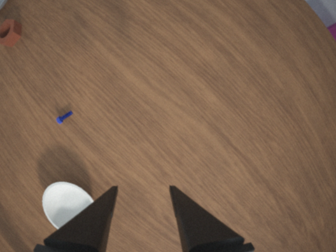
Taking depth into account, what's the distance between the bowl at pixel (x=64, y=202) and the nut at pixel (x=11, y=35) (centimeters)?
24.6

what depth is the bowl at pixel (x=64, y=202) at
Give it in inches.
7.6

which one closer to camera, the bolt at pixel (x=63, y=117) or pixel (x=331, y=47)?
bolt at pixel (x=63, y=117)

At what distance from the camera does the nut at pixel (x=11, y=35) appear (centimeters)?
16.5

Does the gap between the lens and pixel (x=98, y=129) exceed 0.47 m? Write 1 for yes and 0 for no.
0

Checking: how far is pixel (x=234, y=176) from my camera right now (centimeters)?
21.0

